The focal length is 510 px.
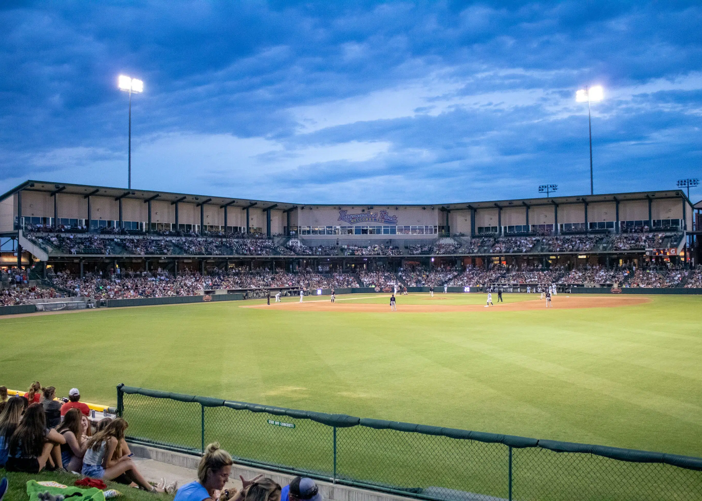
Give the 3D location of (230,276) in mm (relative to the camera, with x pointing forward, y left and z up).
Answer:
(71938, 17065, -3671)

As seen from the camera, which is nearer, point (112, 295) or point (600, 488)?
point (600, 488)

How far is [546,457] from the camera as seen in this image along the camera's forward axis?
9695mm

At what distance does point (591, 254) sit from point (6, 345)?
244 ft

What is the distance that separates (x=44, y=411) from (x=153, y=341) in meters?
18.4

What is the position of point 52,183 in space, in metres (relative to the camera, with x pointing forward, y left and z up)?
(57.69, 33.85, 7.61)

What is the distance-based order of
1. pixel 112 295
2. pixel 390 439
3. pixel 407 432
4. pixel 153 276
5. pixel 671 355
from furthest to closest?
pixel 153 276 → pixel 112 295 → pixel 671 355 → pixel 390 439 → pixel 407 432

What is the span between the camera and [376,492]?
7.56 meters

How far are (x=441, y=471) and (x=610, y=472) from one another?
116 inches

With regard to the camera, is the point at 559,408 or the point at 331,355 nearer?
the point at 559,408

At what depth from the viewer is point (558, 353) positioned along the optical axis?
20328 mm

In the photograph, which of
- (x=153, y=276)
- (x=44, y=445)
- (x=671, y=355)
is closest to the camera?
(x=44, y=445)

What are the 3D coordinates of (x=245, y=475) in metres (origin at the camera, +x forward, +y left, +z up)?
(8.50, 1.77, -3.77)

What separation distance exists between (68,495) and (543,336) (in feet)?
77.7

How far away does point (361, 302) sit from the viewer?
56.5 meters

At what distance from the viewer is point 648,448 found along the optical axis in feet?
32.1

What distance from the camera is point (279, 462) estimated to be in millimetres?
9484

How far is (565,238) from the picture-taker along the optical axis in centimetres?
7975

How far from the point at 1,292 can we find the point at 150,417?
4407cm

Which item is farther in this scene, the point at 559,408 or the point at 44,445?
the point at 559,408

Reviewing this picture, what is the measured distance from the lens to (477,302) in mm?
53281

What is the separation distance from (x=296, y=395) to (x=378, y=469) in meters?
5.41

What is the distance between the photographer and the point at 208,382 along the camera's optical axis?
15836mm
